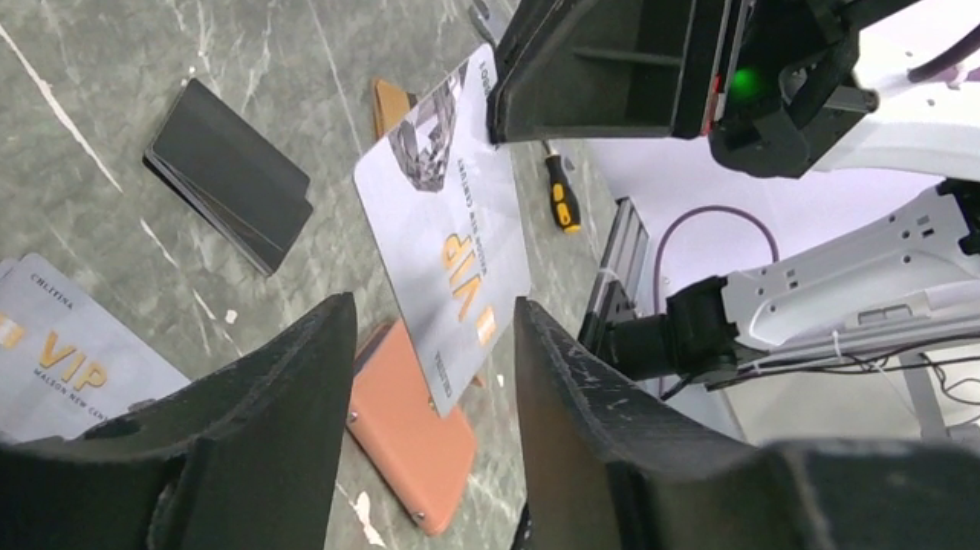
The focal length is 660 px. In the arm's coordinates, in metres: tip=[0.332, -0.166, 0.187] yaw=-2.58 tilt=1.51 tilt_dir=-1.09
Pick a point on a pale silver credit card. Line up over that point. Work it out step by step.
Pale silver credit card: at (431, 174)
Going straight down, the gripper lands at: (419, 315)
Gap right in the picture ~ -0.016 m
Gap up in the picture ~ 0.024 m
Picture right, in the arm's axes = (cos(yaw), sin(yaw)) = (cos(-2.58), sin(-2.58)) = (-0.846, -0.533)
Picture up, in the arm's axes = (-sin(yaw), cos(yaw)) = (0.533, -0.846)
Move = gap right * picture right + gap up * picture up = -0.016 * (-0.846, -0.533) + 0.024 * (0.533, -0.846) = (0.026, -0.012) m
Goal = tip + move = (0.332, -0.166) + (0.026, -0.012) = (0.358, -0.178) m
Length of the move = sqrt(0.026**2 + (-0.012)**2) = 0.029 m
Lined up before the move (within 0.02 m)? 0.029 >= 0.02, so no
